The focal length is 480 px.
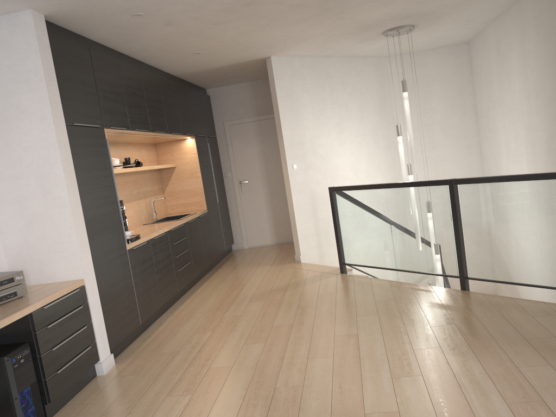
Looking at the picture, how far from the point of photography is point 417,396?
266 centimetres

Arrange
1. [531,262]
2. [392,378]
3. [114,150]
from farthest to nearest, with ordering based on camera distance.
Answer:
[114,150] → [531,262] → [392,378]

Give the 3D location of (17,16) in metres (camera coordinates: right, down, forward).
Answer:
(-1.83, -1.36, 3.39)

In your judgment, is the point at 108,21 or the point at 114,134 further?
the point at 114,134

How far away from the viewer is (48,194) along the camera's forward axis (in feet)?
11.6

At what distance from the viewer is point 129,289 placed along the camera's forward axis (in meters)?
4.24

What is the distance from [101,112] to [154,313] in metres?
2.00

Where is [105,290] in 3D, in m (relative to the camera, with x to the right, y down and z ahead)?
(-1.38, 0.65, 3.84)

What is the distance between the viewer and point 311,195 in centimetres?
650

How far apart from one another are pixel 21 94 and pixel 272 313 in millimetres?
2729

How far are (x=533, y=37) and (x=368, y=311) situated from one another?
3.35 metres

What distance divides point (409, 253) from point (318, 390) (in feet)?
7.23

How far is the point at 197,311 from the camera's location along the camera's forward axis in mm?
4909

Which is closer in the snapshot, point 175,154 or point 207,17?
point 207,17

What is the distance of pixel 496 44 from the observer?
6.09 meters

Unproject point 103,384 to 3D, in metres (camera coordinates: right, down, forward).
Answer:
(-1.25, 1.27, 3.46)

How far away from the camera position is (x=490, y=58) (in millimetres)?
6389

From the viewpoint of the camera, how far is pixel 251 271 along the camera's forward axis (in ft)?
20.8

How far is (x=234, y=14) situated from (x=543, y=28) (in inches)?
119

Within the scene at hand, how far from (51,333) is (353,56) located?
5.57m

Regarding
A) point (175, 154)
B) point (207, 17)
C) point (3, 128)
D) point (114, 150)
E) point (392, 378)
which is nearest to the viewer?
point (392, 378)

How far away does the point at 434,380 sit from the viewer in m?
2.80

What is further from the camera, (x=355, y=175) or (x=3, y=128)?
(x=355, y=175)
